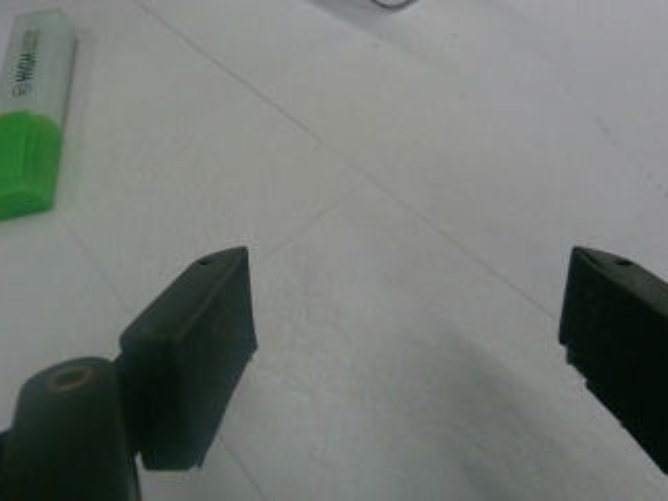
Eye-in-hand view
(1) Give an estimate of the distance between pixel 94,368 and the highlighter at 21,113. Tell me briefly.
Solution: Somewhere around 15.8 centimeters.
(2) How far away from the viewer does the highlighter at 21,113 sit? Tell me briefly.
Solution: Close to 18.2 centimeters.
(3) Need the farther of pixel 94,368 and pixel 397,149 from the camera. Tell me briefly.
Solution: Pixel 397,149 sits farther back.
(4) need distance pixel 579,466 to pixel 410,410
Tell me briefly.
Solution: Roughly 4.6 centimeters in a straight line.
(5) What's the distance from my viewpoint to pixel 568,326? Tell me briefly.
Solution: 9.1 centimeters or so.
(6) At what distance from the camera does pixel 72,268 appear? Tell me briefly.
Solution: It's 15.9 centimeters away.
